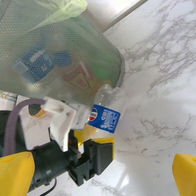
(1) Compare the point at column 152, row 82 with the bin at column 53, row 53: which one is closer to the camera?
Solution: The bin at column 53, row 53
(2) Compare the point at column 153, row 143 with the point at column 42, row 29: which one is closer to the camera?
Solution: The point at column 42, row 29
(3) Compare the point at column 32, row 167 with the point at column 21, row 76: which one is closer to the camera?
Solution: The point at column 32, row 167
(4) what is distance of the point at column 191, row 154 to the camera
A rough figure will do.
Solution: 10 in
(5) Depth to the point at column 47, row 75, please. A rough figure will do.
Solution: 11 in
